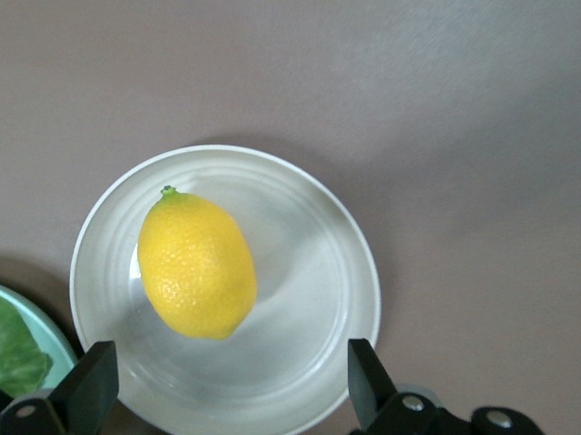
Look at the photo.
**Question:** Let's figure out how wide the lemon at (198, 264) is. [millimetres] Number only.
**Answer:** 76

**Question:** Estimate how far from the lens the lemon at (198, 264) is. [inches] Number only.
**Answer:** 8.2

